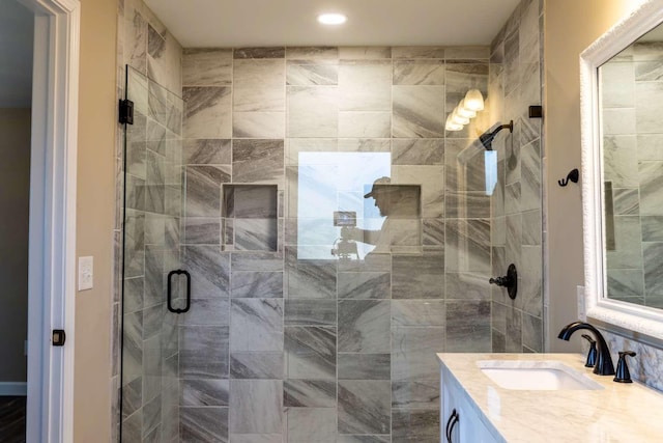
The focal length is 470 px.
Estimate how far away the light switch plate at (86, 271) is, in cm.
196.9
